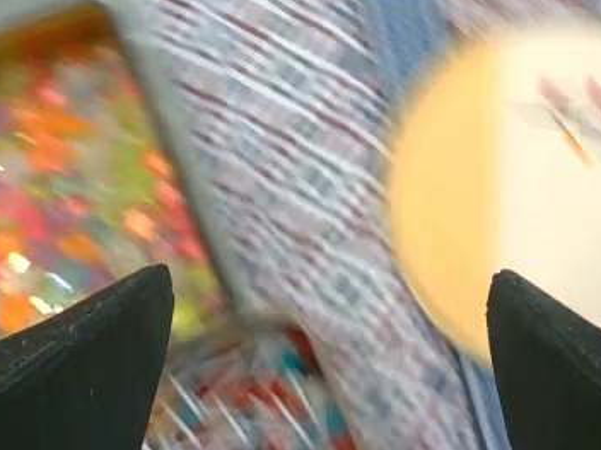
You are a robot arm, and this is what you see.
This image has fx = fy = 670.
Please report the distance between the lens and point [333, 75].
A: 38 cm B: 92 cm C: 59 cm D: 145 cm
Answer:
A
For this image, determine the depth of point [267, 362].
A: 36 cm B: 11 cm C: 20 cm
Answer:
A
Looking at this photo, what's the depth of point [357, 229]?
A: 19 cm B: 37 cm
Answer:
B
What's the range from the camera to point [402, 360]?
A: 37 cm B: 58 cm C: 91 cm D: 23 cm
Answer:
A
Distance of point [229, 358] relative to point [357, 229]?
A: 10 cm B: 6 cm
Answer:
A
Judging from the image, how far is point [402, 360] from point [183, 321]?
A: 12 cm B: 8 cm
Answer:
A
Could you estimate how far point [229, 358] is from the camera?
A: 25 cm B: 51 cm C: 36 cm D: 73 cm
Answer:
C
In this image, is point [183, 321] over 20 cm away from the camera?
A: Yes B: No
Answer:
A
